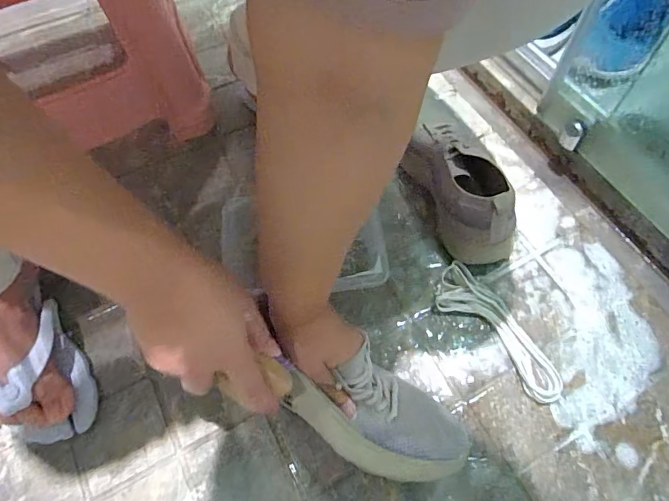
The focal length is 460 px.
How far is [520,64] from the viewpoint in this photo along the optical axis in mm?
661

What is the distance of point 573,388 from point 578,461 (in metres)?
0.071

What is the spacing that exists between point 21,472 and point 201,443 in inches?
6.89

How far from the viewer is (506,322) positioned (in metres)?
0.515

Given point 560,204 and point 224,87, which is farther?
point 224,87

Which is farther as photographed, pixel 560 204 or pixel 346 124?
pixel 560 204

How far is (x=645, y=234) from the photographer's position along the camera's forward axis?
1.831ft

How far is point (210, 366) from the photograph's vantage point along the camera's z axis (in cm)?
35.5

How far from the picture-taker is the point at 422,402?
424 millimetres

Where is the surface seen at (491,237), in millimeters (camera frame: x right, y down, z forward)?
(173, -15, 502)

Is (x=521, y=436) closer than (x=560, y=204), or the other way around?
(x=521, y=436)

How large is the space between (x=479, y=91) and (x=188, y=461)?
635 millimetres

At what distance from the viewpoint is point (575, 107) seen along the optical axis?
580 mm

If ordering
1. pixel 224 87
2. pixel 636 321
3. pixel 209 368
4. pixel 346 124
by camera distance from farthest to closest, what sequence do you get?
pixel 224 87
pixel 636 321
pixel 209 368
pixel 346 124

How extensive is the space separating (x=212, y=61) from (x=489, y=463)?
73.6 centimetres

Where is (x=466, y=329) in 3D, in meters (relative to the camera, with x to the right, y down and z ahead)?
(0.150, 0.089, 0.521)

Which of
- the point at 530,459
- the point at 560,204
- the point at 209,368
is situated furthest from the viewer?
the point at 560,204

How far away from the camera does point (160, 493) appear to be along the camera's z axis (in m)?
0.456

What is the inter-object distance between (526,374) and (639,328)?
0.152 meters

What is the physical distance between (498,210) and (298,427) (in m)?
0.306

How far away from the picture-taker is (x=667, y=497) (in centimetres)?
44.1

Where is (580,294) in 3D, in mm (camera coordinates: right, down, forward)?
(293, 52, 540)

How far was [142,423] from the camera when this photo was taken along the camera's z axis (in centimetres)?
49.0
